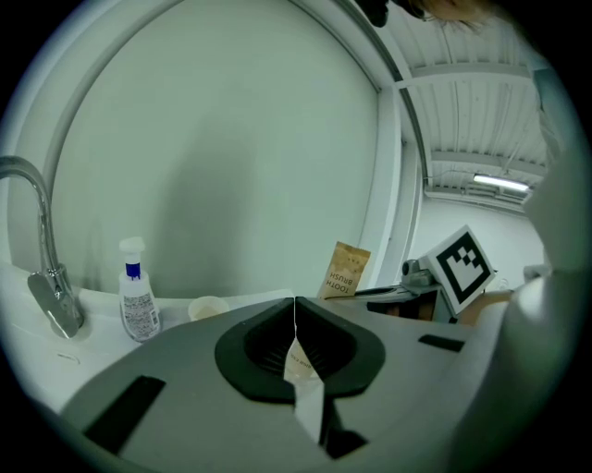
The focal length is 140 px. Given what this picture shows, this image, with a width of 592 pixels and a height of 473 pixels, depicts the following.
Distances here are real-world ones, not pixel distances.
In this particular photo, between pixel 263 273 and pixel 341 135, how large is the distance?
78.6cm

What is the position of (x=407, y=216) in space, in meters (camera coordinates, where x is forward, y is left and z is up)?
(1.431, -1.367, 0.211)

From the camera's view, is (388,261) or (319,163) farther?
(388,261)

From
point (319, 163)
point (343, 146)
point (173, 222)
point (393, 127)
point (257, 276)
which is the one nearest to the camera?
point (173, 222)

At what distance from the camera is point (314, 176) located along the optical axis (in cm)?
57.5

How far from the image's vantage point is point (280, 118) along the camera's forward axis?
1.374 ft

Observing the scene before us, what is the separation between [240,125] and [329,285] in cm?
48.4

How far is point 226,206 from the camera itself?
382 millimetres

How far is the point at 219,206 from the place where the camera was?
1.214ft

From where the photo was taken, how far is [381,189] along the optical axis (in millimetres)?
885

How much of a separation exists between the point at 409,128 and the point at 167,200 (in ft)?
7.615

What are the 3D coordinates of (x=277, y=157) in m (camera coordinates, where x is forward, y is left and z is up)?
(0.449, 0.063, 0.267)

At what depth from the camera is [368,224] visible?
0.934 metres

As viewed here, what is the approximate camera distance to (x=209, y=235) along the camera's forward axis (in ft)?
1.204

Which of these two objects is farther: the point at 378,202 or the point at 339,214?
the point at 378,202

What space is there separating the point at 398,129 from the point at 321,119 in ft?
2.869

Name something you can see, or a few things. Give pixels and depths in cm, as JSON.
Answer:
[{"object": "cup", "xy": [209, 309], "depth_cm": 21.3}]

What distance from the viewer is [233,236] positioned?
1.356 ft
